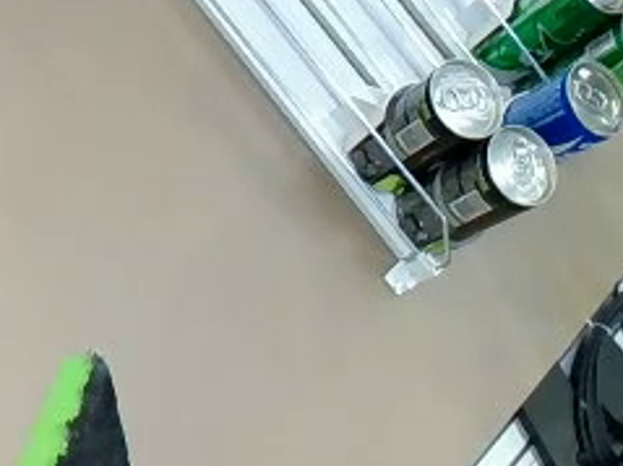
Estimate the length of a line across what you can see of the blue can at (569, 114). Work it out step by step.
True size ≈ 5.0 cm
Edge pixels: (548, 79), (588, 146)
Size in the image = √((588 - 548)² + (146 - 79)²) = 78 px
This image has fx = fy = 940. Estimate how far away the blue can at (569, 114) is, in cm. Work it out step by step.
Distance from the camera = focal length · true size / size in the image = 940 · 5.0 / 78 = 60.3 cm
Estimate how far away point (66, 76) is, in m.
0.594
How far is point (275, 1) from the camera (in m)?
0.671
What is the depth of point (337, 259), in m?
0.627
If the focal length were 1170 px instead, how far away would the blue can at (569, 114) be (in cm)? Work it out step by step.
Distance from the camera = focal length · true size / size in the image = 1170 · 5.0 / 78 = 75.0 cm
